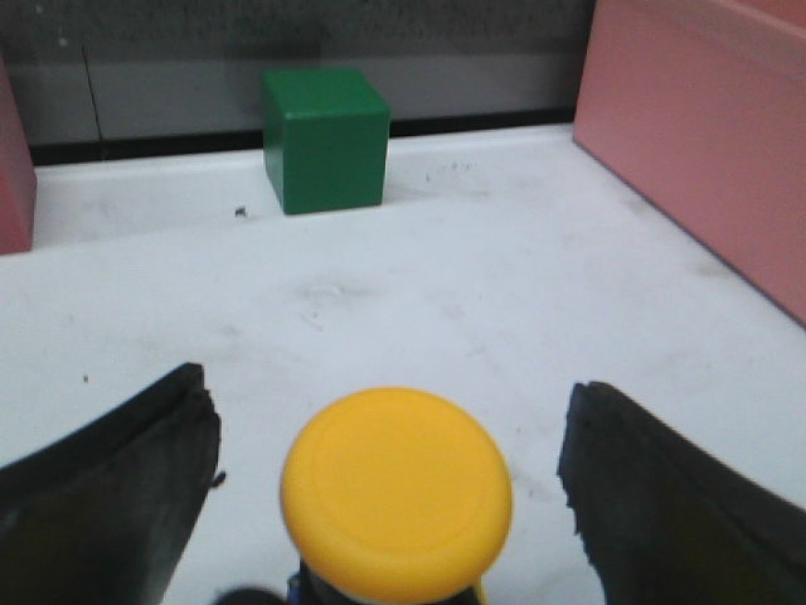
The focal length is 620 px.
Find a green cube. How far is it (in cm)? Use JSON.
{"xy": [325, 125], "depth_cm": 26.7}
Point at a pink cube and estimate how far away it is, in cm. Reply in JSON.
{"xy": [18, 179], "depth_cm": 24.7}
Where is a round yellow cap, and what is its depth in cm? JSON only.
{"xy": [396, 492], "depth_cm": 9.7}
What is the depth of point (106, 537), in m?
0.080
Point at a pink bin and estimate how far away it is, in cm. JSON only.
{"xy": [693, 106], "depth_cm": 28.7}
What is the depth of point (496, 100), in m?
0.383
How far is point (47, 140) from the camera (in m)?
0.303
